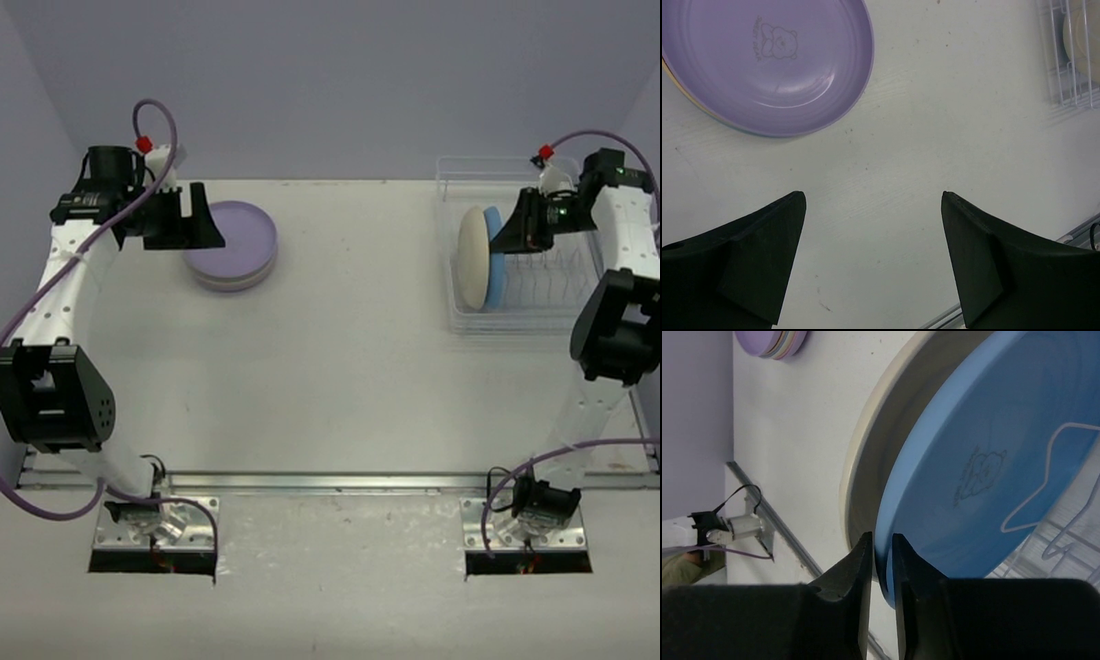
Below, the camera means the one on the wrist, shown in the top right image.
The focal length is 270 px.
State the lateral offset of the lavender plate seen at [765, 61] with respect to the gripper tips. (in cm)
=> left 12.0 cm
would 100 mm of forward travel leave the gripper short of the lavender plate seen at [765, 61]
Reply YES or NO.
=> YES
